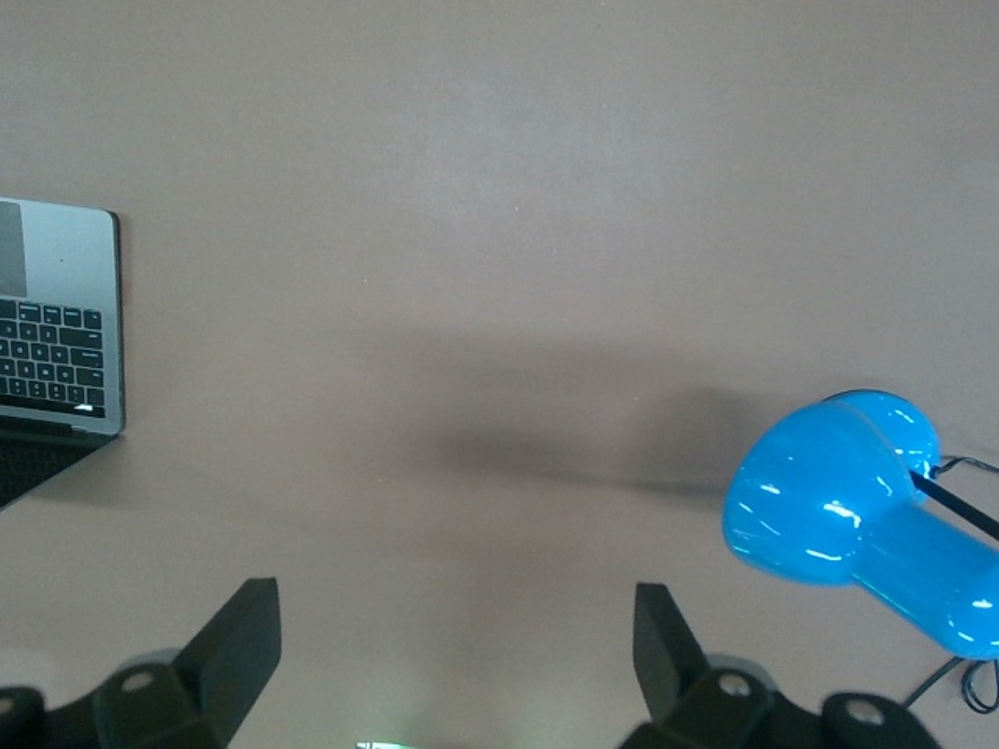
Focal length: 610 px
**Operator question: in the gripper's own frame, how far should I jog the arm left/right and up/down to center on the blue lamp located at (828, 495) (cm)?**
18.5 cm to the right, 2.1 cm down

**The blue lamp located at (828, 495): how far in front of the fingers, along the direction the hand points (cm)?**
15.2 cm

